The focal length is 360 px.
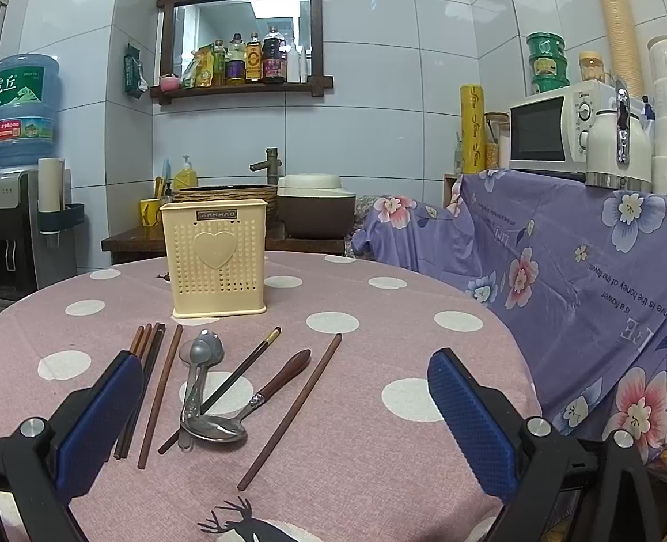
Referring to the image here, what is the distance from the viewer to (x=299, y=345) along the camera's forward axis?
405 mm

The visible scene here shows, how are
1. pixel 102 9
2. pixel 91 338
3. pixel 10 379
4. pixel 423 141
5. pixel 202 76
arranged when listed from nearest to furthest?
pixel 10 379 < pixel 91 338 < pixel 102 9 < pixel 202 76 < pixel 423 141

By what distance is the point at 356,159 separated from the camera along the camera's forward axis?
1.43m

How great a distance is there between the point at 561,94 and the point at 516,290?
558 millimetres

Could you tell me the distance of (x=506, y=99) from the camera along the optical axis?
118.4 centimetres

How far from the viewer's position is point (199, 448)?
22.9cm

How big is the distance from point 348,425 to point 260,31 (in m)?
1.54

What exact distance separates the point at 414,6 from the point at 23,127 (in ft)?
5.38

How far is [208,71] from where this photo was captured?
119.4 cm

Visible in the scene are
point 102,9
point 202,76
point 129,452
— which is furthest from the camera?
point 202,76

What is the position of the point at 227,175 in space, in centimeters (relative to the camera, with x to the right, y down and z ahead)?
(-44.1, -40.2, 140.2)

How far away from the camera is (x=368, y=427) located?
26.9cm

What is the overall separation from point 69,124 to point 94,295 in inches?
33.81

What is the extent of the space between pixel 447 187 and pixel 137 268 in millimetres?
1269

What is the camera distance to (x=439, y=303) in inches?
21.44

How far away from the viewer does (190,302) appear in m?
0.46

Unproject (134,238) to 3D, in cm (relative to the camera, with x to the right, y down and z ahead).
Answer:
(-65.0, -10.3, 102.9)

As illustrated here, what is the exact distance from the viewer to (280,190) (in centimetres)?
100.9

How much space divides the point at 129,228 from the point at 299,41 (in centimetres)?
105.2

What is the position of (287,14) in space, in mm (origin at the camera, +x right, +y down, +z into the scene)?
(-161, -1107, 1235)

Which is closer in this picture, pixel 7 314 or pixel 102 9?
pixel 7 314

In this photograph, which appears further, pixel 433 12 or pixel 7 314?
pixel 433 12
